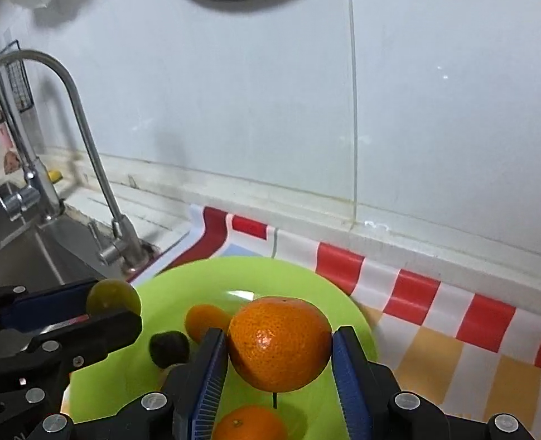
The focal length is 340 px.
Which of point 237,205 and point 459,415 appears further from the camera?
point 237,205

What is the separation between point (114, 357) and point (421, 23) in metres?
0.309

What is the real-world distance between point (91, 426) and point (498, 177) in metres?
0.245

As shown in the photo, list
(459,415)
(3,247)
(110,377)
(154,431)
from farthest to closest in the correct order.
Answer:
(3,247)
(110,377)
(459,415)
(154,431)

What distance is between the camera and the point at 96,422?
6.8 centimetres

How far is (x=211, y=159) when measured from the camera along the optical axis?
34.3 cm

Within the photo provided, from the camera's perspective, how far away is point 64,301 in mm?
151

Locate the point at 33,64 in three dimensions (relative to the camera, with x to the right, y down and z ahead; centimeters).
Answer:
(-44.0, -29.8, 48.1)

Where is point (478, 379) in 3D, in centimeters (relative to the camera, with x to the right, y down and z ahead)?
(14.2, 10.7, 18.5)

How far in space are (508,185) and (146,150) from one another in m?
0.384

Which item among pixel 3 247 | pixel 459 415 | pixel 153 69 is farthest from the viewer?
pixel 3 247

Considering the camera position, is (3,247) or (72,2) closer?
(72,2)

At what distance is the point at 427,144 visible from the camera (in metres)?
0.211

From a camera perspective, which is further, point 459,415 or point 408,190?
point 408,190

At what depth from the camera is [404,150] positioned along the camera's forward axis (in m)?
0.224

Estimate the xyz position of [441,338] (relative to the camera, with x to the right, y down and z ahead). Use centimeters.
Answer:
(12.6, 8.5, 22.0)

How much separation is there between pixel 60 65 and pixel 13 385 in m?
0.255

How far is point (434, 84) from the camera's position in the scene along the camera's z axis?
0.187m

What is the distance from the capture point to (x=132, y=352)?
0.233m

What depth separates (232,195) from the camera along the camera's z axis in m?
0.341

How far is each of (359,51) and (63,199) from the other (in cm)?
52.5

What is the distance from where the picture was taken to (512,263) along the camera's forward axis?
0.207 metres

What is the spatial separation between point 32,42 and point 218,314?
0.592 metres
